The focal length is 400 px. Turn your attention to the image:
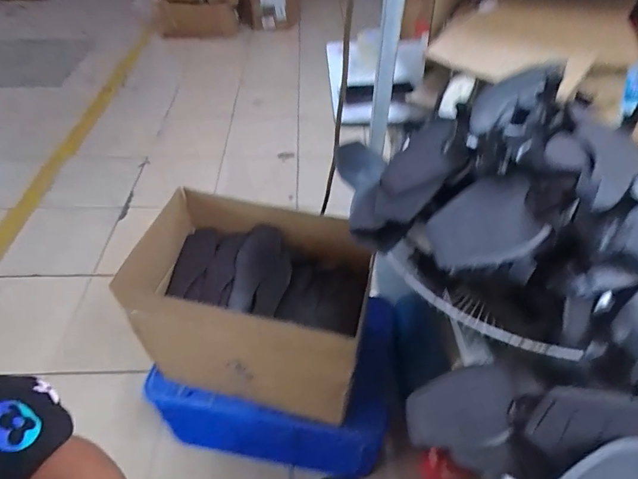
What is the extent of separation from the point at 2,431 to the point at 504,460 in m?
0.44

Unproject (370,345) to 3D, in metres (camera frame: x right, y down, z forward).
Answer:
(0.140, 0.289, 1.086)

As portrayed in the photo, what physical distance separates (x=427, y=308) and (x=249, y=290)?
1.650ft

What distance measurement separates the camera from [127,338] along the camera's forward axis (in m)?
1.60

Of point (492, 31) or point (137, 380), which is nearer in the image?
point (492, 31)

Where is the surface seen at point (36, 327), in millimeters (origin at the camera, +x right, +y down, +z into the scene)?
(-1085, 337, 1533)

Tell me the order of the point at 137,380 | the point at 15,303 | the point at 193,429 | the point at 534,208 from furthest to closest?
the point at 15,303
the point at 137,380
the point at 193,429
the point at 534,208

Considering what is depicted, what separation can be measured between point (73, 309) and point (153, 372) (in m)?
0.84

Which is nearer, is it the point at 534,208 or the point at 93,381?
the point at 534,208

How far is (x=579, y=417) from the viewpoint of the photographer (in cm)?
31.6

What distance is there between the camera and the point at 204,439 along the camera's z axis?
1.07 m

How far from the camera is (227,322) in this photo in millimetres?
691

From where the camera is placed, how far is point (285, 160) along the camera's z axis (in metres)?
1.94

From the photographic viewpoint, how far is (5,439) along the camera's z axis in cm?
28.6

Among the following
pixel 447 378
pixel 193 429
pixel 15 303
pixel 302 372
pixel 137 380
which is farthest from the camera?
pixel 15 303

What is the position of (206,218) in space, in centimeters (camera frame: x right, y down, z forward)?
(-26.0, -4.7, 92.1)

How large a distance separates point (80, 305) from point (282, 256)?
3.666 ft

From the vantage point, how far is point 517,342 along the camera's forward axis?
1.335 feet

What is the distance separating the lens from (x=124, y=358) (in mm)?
1600

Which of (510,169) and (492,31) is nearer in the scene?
(510,169)

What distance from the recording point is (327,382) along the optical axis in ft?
2.50

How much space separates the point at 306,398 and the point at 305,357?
0.587ft

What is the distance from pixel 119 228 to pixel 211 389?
1.18 meters
